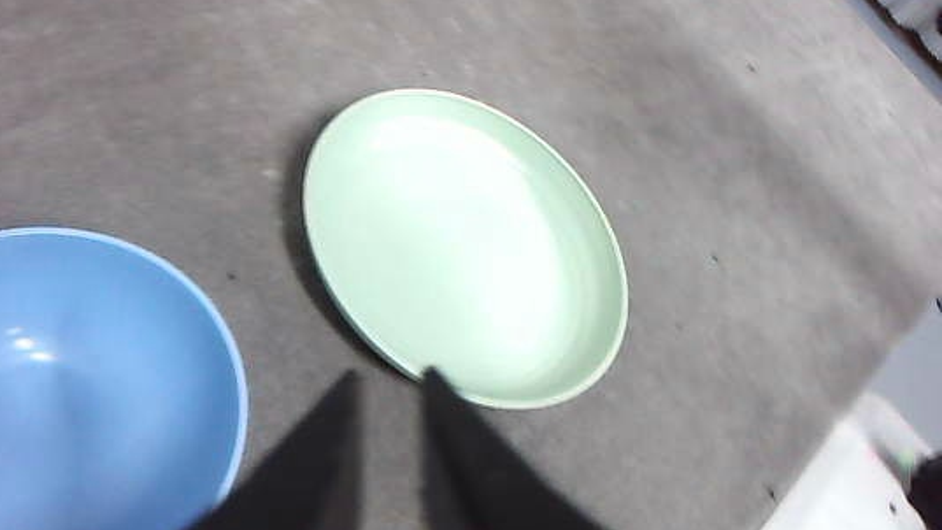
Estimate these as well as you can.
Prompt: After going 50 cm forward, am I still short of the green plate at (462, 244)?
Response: no

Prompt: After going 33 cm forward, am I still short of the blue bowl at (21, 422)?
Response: no

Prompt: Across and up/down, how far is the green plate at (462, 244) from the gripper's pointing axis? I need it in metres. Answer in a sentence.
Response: In the gripper frame, pointing the fingers straight at the green plate at (462, 244) calls for a shift of 0.039 m to the right and 0.115 m down.

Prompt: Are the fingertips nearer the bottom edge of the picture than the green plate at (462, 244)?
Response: Yes.

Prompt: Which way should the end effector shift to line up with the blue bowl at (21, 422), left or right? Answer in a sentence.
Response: Aligning the TCP with the blue bowl at (21, 422) requires a shift to the left.

